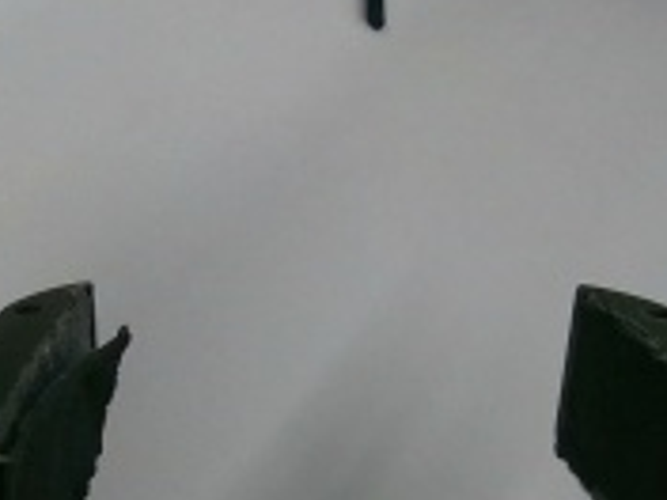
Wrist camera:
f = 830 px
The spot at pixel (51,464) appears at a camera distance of 7.2cm.
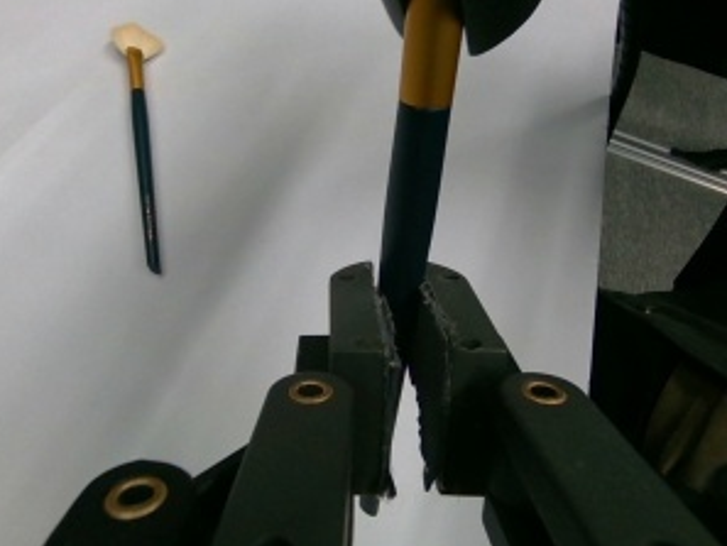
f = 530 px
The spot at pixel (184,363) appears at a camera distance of 20.4cm.
